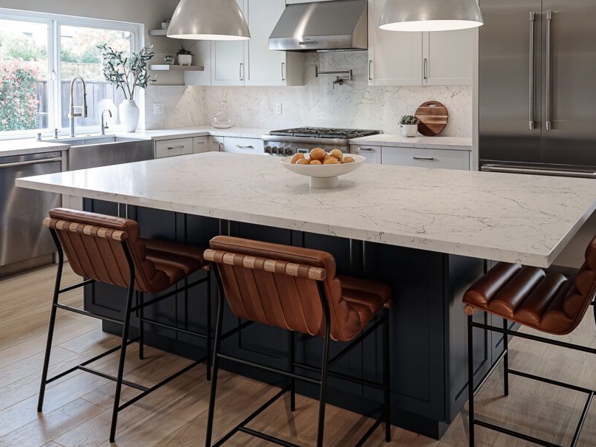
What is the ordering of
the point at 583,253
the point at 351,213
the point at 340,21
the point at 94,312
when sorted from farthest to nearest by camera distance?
1. the point at 340,21
2. the point at 583,253
3. the point at 94,312
4. the point at 351,213

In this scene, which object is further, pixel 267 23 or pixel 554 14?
pixel 267 23

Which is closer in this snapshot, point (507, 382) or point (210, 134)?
point (507, 382)

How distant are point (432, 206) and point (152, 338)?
1.72 meters

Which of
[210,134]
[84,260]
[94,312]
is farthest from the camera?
[210,134]

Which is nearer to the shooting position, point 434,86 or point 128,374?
point 128,374

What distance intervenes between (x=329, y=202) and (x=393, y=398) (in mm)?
778

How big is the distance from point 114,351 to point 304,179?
116 cm

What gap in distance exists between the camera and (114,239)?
2.24m

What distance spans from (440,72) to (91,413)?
3473 mm

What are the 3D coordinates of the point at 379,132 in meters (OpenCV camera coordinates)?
(0.73, -0.81, 5.30)

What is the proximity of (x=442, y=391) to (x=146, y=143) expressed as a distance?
380 centimetres

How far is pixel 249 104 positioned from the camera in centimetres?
631

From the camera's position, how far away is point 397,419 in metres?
2.33

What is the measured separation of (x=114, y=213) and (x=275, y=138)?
2.37 meters

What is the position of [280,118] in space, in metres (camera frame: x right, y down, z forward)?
(-0.17, -1.06, 6.09)

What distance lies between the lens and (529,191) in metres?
2.44

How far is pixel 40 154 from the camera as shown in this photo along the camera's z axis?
4455 mm

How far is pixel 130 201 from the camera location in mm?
2430

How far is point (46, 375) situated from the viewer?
2601 mm

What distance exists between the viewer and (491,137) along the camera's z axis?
4120 mm

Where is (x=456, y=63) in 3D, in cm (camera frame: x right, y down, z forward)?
(124, -124, 456)

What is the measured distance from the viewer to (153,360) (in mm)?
3008
